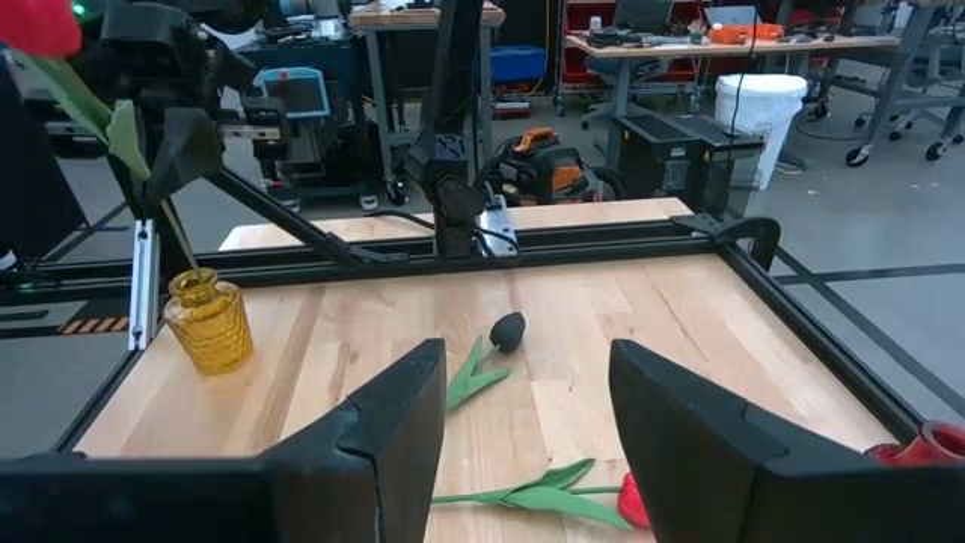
[request] Is the red flower at pixel (631,510) inside 20 cm of the manipulator's finger tips? Reply YES or NO.
[reply] NO.
[request] The red vase at pixel (937,447): how far in front of the fingers, along the direction the hand points, in cm?
[reply] 12.1
[request] My hand camera: how far up or down to the red vase at pixel (937,447) from my aim, in cm?
[reply] down 12.7
